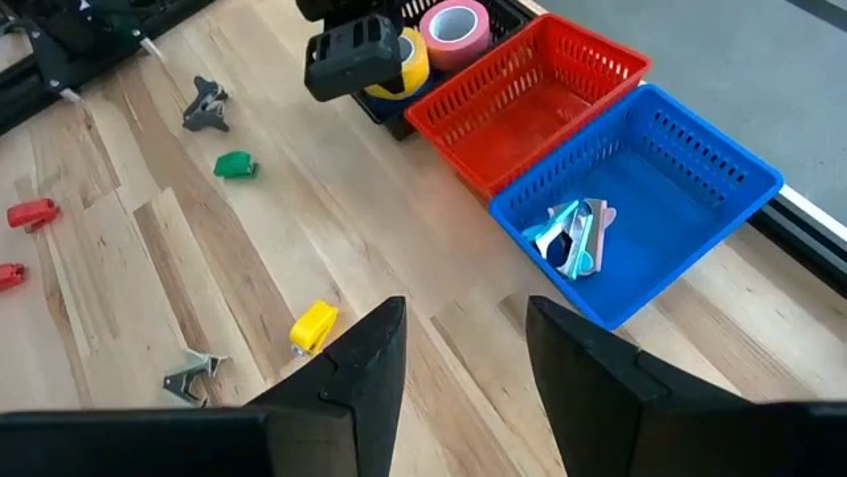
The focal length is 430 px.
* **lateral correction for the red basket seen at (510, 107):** right
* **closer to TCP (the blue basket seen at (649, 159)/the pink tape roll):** the blue basket
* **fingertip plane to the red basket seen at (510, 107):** 30.9 centimetres
